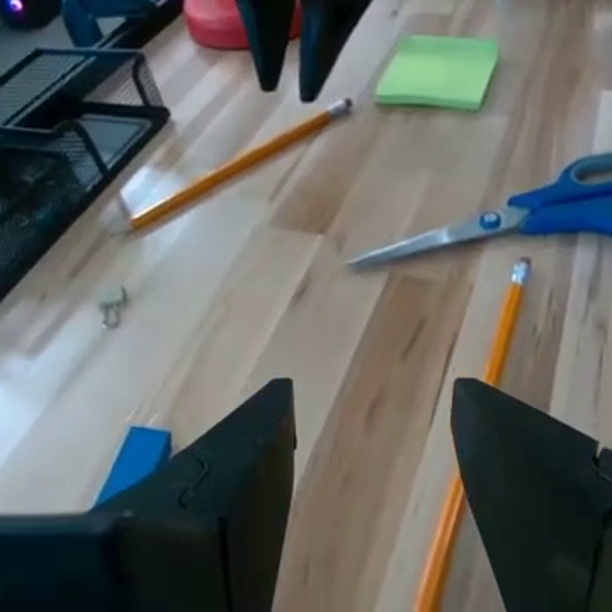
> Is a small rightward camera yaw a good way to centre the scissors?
yes
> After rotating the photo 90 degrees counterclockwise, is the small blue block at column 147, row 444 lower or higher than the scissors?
lower
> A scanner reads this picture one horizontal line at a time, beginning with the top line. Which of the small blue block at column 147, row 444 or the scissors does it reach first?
the scissors
